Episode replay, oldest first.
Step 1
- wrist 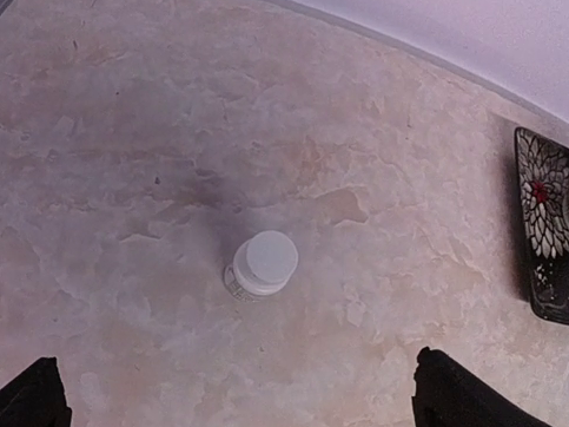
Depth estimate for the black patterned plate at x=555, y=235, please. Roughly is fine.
About 32 cm.
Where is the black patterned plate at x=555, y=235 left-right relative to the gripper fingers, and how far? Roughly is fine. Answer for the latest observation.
Right 31 cm.
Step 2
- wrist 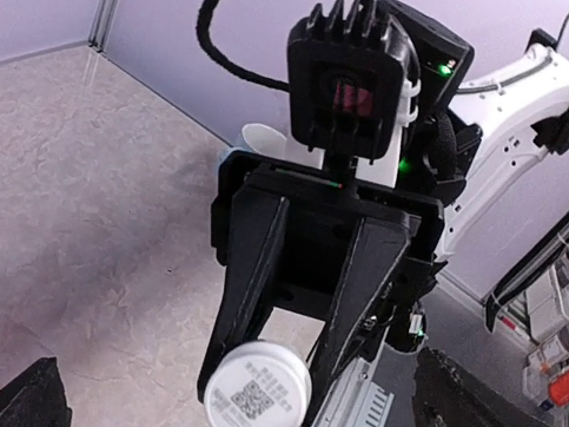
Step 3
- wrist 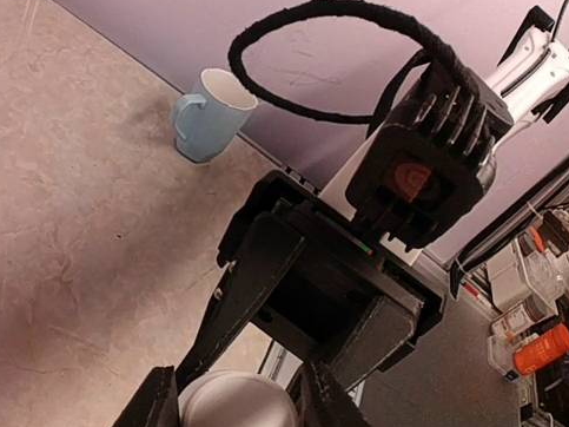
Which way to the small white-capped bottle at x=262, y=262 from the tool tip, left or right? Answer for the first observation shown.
Right.
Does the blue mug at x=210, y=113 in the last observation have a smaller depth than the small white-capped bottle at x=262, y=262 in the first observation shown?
No.
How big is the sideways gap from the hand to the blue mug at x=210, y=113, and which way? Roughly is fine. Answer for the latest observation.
Left 3 cm.
